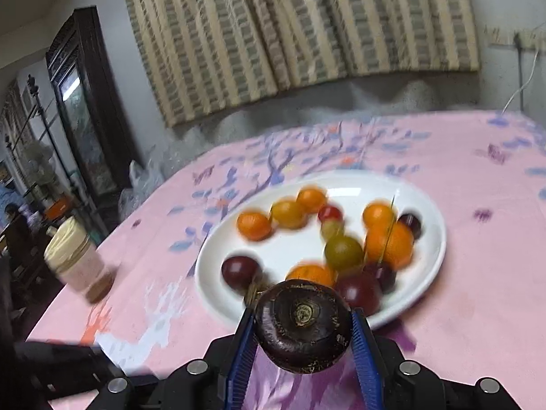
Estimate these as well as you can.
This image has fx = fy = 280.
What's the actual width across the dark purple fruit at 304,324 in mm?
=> ~40 millimeters
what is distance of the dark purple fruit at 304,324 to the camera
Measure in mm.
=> ~109 millimeters
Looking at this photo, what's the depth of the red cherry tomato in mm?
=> ~304 millimeters
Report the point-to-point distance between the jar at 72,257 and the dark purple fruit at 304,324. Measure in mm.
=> ~384 millimeters
